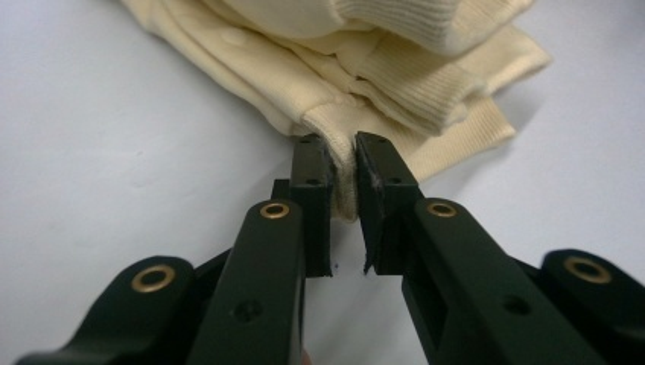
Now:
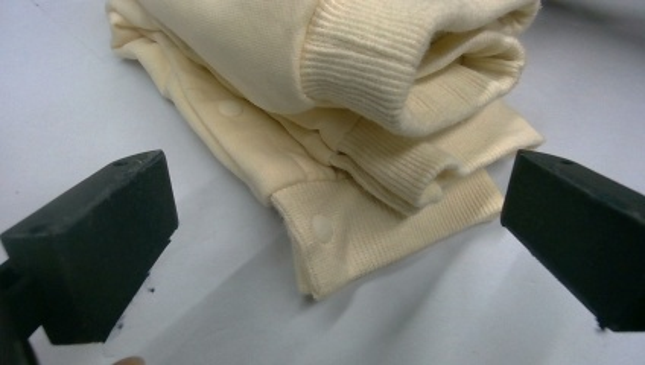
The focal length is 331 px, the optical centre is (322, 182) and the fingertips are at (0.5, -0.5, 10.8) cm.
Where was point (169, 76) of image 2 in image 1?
[153, 5]
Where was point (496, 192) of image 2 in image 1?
[503, 119]
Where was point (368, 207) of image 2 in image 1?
[390, 133]
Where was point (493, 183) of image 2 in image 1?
[499, 110]
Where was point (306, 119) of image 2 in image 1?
[323, 44]
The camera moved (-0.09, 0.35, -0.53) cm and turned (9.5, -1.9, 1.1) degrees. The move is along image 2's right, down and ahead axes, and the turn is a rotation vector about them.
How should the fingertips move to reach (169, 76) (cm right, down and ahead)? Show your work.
Match in image 1: (153, 5)
Lens distortion: small
Without the rotation = (153, 5) rotated by (-9.5, 1.9, -1.1) degrees = (175, 75)
Disparity in x = 175 - 169 = 6 px, too small to triangulate
Depth by eye ≈ 14.8 cm
Right of the camera = (x - centre x) · depth / focal length = (169 - 322) · 14.8 / 331 = -6.8 cm
Down from the camera = (y - centre y) · depth / focal length = (76 - 182) · 14.8 / 331 = -4.7 cm
Offset = (right, down, depth) - fingertips = (-6.8, -4.7, 14.8) - (0.5, -0.5, 10.8) = (-7.3, -4.2, 4.0) cm
Between the fingers? no
